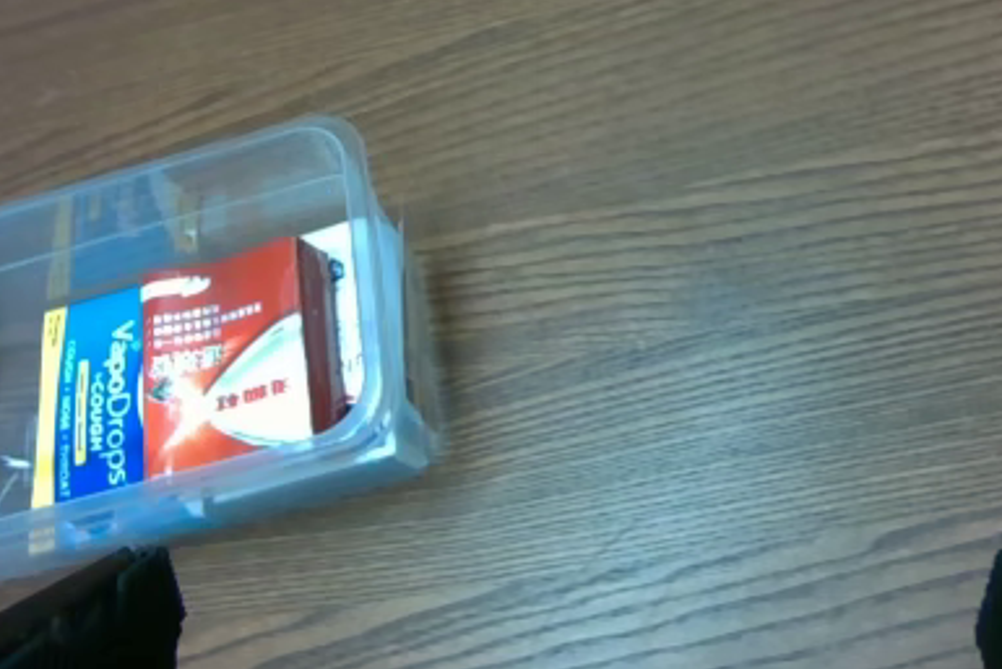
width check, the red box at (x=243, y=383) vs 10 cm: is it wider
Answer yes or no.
No
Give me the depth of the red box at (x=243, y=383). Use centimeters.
Approximately 31.9 cm.
